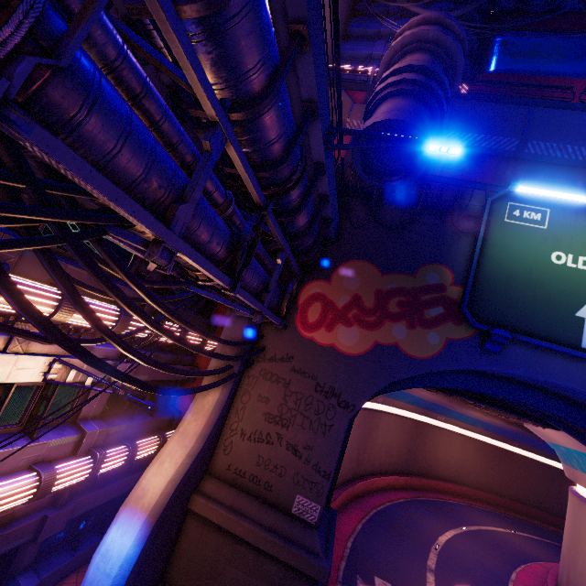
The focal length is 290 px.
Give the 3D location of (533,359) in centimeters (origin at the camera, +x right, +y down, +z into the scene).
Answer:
(855, 236, 1042)

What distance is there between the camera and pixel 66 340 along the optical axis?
4.18 metres

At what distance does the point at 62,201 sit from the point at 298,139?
460 cm

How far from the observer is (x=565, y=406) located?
11977 millimetres

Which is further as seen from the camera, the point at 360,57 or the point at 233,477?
the point at 360,57

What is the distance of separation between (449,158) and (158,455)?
1845cm

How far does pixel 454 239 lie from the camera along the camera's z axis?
12102 mm

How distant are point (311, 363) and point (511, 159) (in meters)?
14.3

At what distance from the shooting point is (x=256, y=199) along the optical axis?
6867mm

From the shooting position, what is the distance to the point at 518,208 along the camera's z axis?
37.1ft

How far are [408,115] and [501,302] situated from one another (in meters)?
7.17

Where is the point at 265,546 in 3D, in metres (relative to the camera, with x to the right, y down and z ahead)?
(-0.93, 8.47, 9.80)

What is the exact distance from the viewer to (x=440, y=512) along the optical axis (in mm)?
30844

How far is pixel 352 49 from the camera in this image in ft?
93.7

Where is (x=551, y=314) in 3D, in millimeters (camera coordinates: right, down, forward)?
(8945, 744, 10133)

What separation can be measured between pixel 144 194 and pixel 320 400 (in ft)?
31.7

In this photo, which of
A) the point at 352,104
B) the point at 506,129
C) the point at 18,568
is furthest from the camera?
the point at 352,104

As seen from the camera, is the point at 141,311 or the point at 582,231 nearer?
the point at 141,311

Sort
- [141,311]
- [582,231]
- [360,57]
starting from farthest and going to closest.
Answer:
1. [360,57]
2. [582,231]
3. [141,311]

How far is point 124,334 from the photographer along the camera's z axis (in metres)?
6.54

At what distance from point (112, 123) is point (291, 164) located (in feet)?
13.8

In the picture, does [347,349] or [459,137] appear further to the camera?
[459,137]

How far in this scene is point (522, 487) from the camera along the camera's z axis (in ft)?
138
